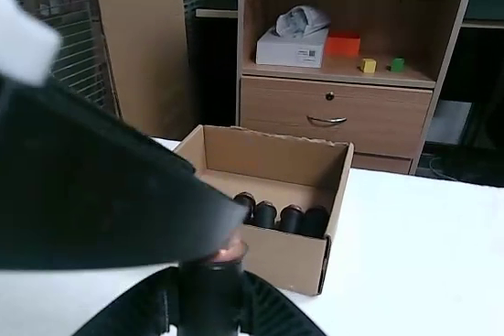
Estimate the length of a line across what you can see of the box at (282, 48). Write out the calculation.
Real size: about 18.2 cm
Endpoints: (257, 48), (323, 48)
Size in pixels = 323 - 257 = 66 px
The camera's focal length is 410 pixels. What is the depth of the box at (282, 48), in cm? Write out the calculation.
Distance = focal length * real size / size in pixels = 410 * 18.2 / 66 = 113.1 cm
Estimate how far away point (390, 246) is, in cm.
33.6
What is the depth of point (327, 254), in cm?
26.8
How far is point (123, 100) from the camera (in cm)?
114.0
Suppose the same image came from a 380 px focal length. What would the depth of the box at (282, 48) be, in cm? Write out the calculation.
Distance = focal length * real size / size in pixels = 380 * 18.2 / 66 = 104.8 cm
